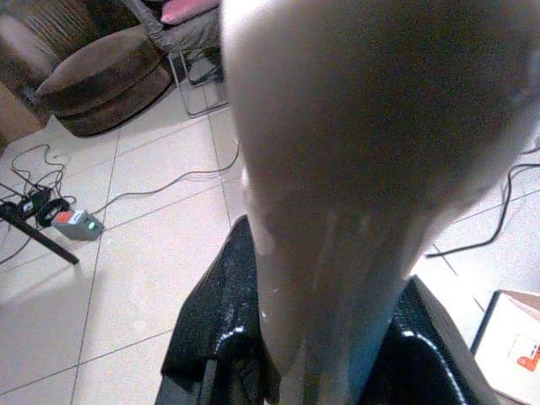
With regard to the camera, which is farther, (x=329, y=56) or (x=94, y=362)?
(x=94, y=362)

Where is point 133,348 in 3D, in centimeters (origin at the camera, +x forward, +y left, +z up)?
(96.1, 39.3, -41.7)

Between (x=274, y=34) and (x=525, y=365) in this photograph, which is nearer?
(x=274, y=34)

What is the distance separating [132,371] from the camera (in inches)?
35.97

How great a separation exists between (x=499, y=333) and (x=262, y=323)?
86.6 centimetres

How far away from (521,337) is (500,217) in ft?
1.036

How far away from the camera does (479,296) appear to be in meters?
0.787

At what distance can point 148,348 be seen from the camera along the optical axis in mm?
947

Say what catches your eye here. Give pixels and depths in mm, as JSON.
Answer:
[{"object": "cream grip", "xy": [362, 168], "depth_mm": 56}]

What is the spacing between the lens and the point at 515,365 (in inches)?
26.81

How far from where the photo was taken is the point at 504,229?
2.851 feet

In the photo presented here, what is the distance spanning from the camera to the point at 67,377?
0.969 metres

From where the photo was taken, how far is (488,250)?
850 millimetres

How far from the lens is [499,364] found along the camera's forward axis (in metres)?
0.691

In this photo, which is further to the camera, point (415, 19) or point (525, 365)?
point (525, 365)

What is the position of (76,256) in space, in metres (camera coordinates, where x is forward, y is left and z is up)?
(1.297, 0.751, -0.213)

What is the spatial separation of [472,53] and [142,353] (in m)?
1.072

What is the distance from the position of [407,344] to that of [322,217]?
1.04 inches
